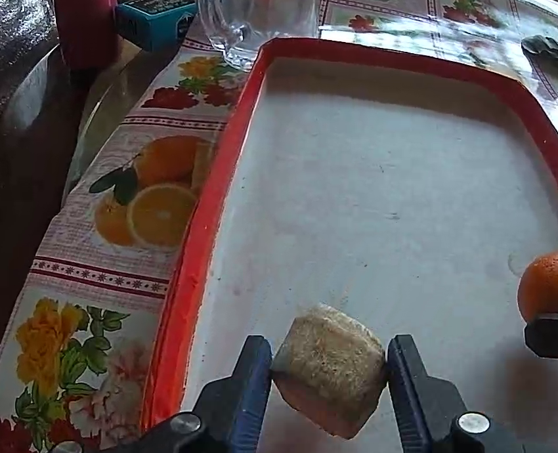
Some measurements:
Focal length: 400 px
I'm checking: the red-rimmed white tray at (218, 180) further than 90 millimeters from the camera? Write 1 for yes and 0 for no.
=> 1
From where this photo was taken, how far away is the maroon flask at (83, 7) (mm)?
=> about 328 millimeters
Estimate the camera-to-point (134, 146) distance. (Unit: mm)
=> about 240 millimeters
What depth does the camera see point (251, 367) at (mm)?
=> about 101 millimeters
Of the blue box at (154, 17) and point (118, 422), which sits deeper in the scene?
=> the blue box at (154, 17)
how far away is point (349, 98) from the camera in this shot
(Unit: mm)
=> about 272 millimeters
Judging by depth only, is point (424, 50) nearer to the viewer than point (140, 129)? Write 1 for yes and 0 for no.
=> 0
